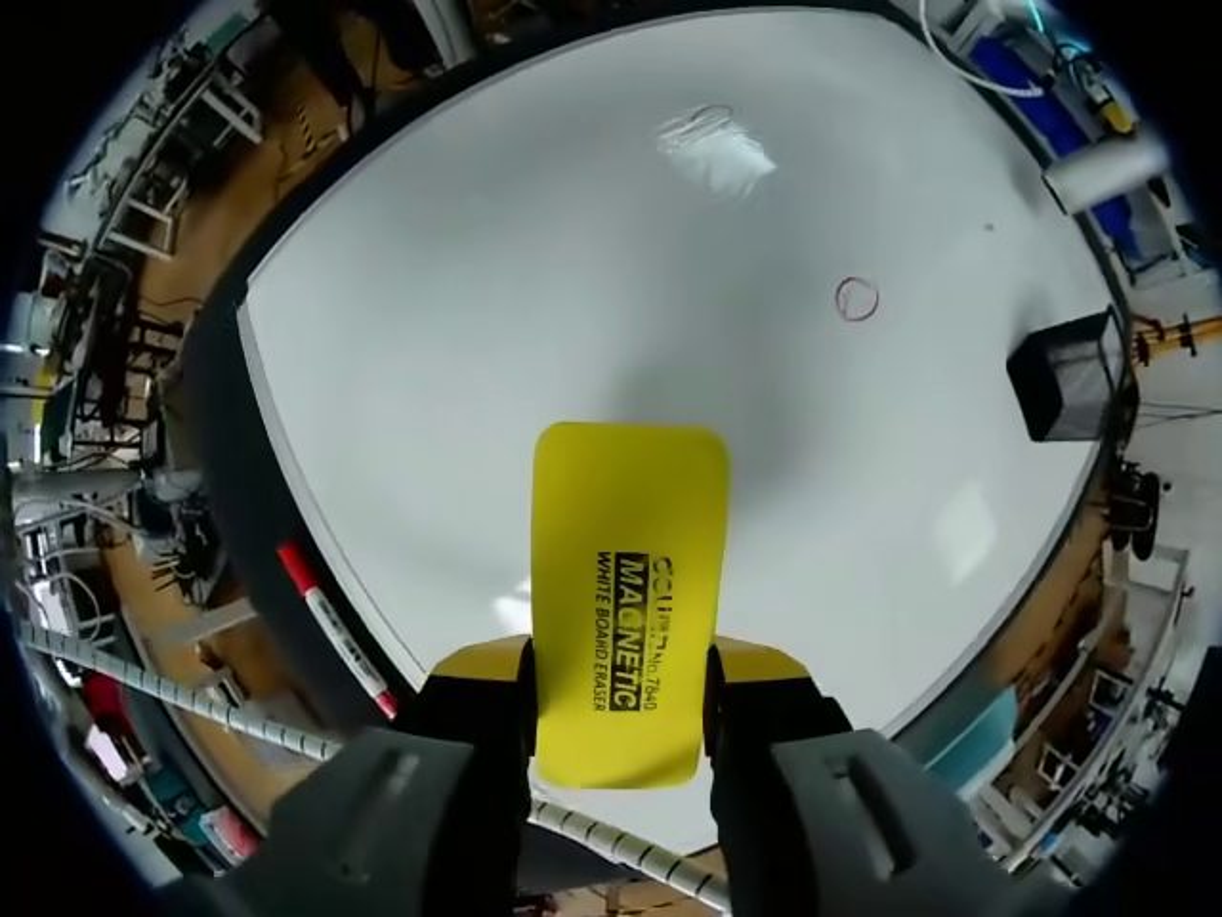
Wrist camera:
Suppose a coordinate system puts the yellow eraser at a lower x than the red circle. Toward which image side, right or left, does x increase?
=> Right.
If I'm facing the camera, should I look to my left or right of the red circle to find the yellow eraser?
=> Right.
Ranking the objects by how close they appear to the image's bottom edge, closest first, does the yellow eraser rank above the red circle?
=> Yes.
